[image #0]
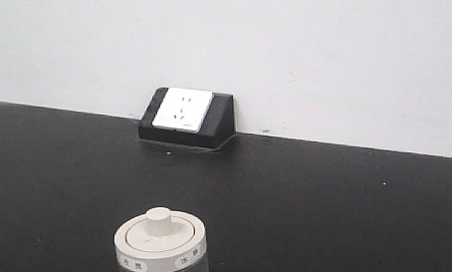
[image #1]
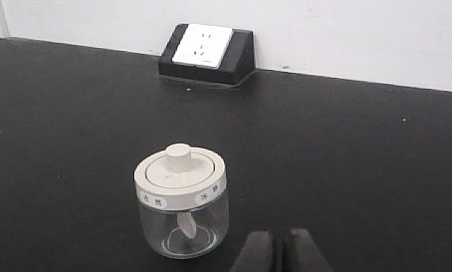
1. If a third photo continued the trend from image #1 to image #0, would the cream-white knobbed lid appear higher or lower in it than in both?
lower
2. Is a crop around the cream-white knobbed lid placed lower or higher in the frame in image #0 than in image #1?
lower
